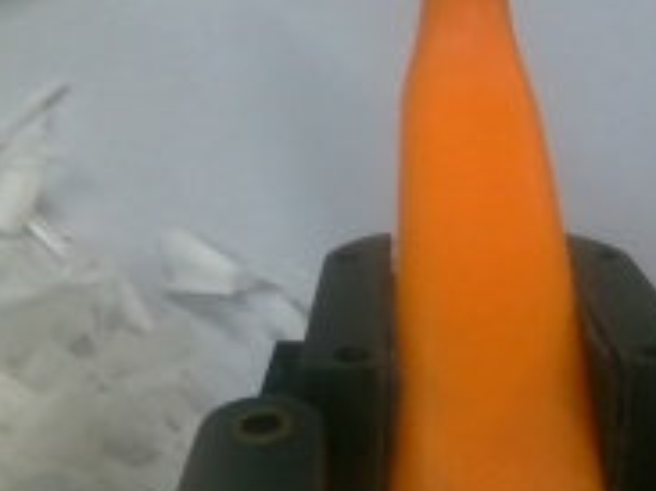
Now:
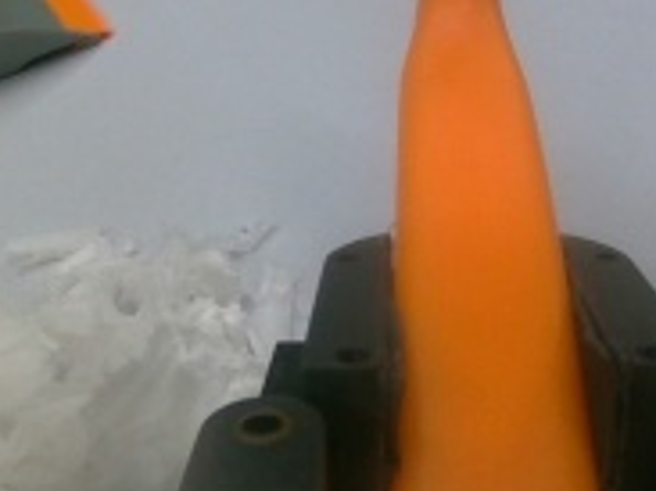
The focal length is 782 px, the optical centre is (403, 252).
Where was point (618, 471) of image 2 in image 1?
on the gripper
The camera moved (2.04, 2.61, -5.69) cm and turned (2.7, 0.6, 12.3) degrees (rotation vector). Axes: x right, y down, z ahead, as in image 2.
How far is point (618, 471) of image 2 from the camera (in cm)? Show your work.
In image 1: it moves with the camera, so can't triangulate
Estimated depth ≈ 7.6 cm
